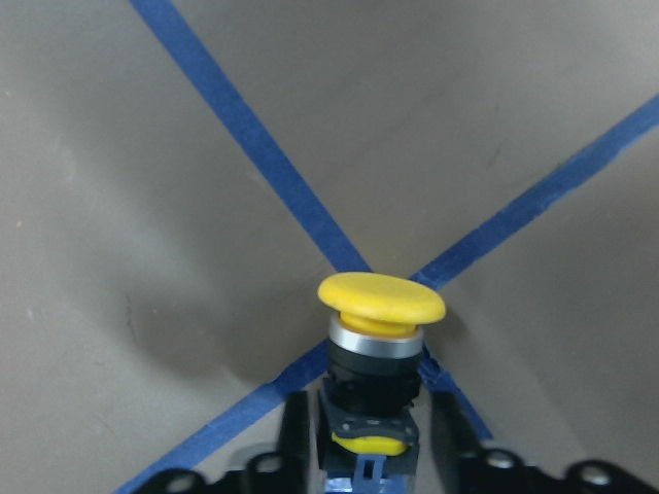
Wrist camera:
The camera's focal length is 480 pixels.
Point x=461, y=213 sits 164 mm from the camera.
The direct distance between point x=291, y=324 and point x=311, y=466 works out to 51 mm.
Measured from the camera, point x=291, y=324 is 164 mm away.
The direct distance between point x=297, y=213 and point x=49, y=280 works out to 83 mm.
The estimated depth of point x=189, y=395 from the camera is 164 mm.
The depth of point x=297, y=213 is 158 mm.
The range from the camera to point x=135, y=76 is 147 mm.
